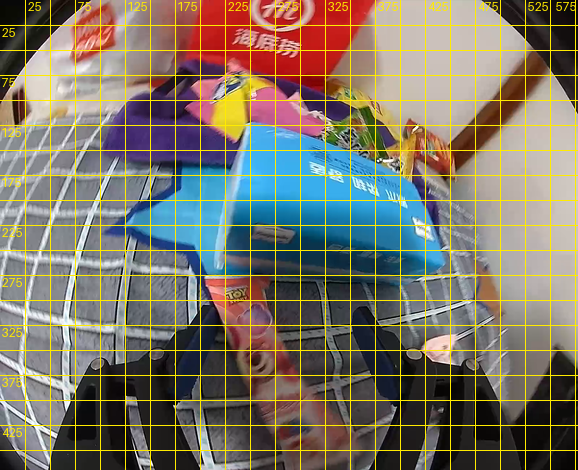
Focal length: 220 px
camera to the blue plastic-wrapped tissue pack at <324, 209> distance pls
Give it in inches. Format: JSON {"result_in": 4.2}
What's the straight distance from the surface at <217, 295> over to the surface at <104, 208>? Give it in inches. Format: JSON {"result_in": 4.2}
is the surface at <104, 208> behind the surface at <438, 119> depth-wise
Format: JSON {"result": false}
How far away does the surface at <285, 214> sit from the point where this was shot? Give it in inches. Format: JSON {"result_in": 3.8}
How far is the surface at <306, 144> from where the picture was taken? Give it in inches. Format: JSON {"result_in": 5.0}
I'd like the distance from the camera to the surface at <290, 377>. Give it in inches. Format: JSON {"result_in": 4.4}
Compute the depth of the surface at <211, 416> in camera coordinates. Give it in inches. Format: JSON {"result_in": 3.4}
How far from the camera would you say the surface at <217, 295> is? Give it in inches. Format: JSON {"result_in": 4.7}
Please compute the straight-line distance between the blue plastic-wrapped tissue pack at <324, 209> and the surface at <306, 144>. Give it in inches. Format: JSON {"result_in": 2.0}
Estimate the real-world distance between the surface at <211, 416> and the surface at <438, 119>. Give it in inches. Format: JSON {"result_in": 27.7}
